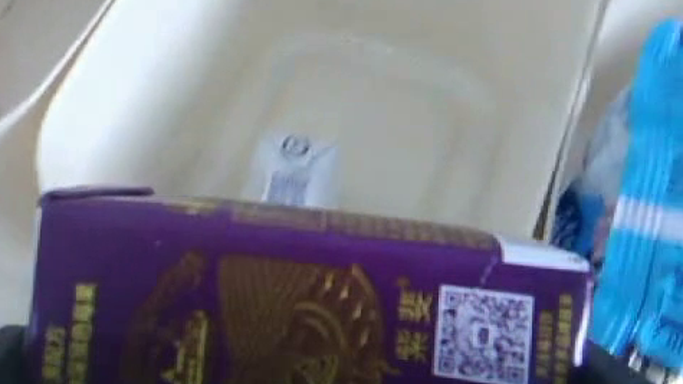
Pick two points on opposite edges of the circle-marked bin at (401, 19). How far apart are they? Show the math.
Physical size ≈ 18.3 cm
Edge pixels: (110, 11), (586, 58)
Size in pixels = √((586 - 110)² + (58 - 11)²) = 478 px
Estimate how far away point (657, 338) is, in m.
0.198
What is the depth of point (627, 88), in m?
0.251
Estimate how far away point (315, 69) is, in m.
0.429
